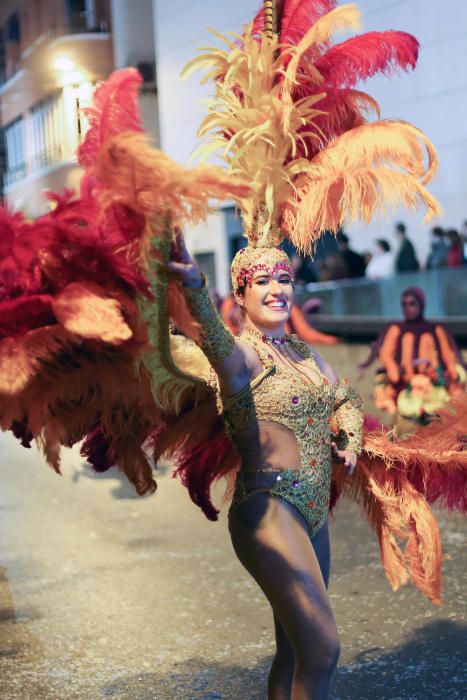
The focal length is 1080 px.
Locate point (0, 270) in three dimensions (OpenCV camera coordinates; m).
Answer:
(-0.71, -0.24, 3.29)

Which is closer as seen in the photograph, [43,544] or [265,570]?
[265,570]

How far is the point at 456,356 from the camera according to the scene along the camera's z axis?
9.62 metres

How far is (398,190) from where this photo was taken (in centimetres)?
407

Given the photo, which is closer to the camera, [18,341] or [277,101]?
[18,341]

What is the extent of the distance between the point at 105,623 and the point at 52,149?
2561cm

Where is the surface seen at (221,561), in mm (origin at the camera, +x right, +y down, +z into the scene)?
(-75, 1327, 6793)

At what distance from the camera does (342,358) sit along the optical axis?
18.1m

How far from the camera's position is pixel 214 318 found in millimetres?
3441

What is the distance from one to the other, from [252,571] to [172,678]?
1.39m

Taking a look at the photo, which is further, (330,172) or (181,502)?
(181,502)

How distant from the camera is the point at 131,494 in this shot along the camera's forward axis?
351 inches

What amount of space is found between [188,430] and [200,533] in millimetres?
3658

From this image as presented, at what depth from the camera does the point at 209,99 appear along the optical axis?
414cm

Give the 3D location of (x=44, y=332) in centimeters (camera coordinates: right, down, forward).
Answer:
(-57, -5, 328)

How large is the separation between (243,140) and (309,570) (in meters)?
1.59

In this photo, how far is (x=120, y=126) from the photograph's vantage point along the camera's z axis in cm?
335

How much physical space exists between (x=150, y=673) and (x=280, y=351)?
6.05 ft

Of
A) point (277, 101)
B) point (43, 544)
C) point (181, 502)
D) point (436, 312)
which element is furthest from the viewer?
point (436, 312)

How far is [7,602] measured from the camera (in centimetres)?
606

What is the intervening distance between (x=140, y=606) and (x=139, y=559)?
3.19 ft

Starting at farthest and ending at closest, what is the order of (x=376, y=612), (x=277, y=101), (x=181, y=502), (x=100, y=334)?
(x=181, y=502)
(x=376, y=612)
(x=277, y=101)
(x=100, y=334)

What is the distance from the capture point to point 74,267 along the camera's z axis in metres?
3.33
